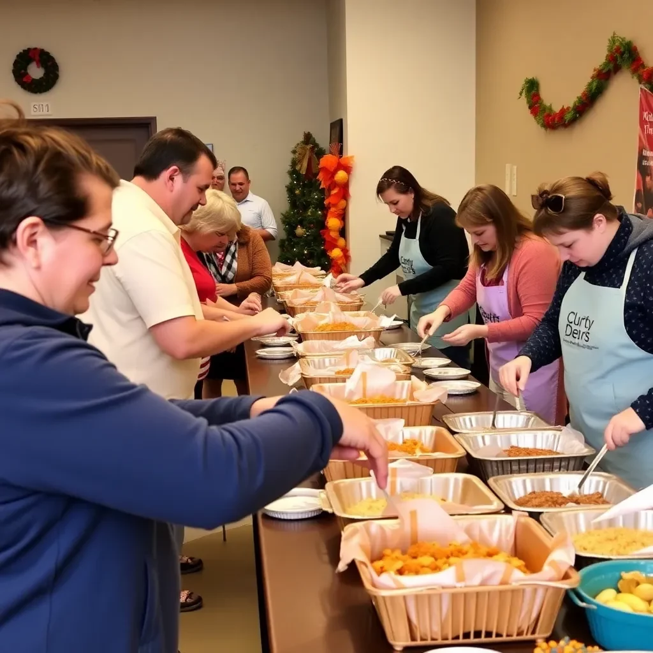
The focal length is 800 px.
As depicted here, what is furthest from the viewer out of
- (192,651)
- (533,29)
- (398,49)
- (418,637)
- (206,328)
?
(398,49)

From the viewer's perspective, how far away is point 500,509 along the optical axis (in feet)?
4.70

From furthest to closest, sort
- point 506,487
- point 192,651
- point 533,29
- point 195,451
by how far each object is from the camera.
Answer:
point 533,29 → point 192,651 → point 506,487 → point 195,451

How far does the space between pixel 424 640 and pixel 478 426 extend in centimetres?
111

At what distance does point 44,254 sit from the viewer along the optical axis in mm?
899

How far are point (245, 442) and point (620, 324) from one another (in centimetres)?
147

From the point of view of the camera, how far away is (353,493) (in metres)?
1.58

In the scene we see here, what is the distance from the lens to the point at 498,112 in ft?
18.4

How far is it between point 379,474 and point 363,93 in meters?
5.42

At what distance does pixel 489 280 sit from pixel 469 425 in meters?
1.14

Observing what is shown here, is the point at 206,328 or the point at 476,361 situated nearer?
the point at 206,328

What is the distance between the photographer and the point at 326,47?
771 centimetres

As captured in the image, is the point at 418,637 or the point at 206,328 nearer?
the point at 418,637

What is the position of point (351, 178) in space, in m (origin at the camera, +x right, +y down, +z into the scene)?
(0.20, -1.16, 6.27)

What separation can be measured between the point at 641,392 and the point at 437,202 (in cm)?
227

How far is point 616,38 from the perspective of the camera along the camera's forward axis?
370cm

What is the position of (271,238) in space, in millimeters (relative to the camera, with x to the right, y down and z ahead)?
(-485, -777, 7020)

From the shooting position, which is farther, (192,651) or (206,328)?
(192,651)

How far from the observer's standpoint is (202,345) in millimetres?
2053

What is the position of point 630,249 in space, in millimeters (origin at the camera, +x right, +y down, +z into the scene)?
(790, -199, 2070)

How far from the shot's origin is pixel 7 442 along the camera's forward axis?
831 millimetres

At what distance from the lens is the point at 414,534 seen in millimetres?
1306

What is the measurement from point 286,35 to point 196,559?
18.6 ft
